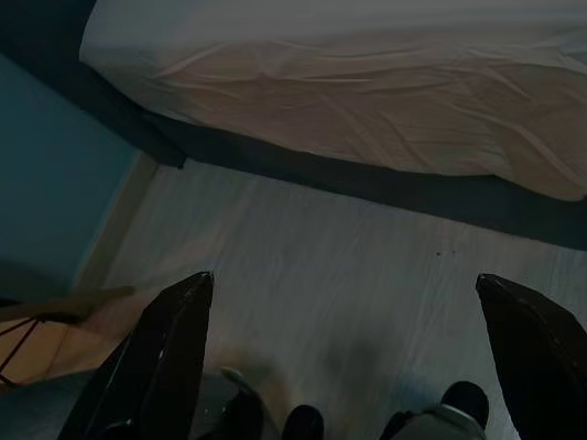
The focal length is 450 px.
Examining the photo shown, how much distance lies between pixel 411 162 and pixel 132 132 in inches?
23.21

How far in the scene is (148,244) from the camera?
3.250 ft

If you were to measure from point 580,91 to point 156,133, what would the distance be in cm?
76.8

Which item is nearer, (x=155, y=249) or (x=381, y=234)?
(x=381, y=234)

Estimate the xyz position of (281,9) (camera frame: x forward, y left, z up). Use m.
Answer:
(0.511, 0.013, 0.241)

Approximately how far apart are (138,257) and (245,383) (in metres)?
0.577

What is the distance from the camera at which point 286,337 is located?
0.782m

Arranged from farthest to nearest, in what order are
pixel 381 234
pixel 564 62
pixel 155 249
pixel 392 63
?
pixel 155 249 → pixel 381 234 → pixel 392 63 → pixel 564 62

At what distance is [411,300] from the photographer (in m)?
0.724

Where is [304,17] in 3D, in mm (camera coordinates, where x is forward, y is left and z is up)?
(487, -12, 222)

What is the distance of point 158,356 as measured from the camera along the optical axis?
0.077 m

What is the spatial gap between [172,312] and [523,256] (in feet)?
2.335

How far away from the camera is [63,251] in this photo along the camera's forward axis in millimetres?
934

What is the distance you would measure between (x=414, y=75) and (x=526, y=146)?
0.141m

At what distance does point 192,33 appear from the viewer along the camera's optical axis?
1.907 feet

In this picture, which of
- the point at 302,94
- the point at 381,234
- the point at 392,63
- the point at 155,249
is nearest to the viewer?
the point at 392,63

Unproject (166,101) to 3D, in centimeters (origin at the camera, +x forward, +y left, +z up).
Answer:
(72.6, 20.4, 19.1)

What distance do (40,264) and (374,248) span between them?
660 mm

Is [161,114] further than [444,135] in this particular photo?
Yes

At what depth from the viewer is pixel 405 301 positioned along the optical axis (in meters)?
0.727

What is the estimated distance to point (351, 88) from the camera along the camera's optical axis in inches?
19.60

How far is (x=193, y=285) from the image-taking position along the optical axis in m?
0.098

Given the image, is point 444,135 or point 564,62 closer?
point 564,62
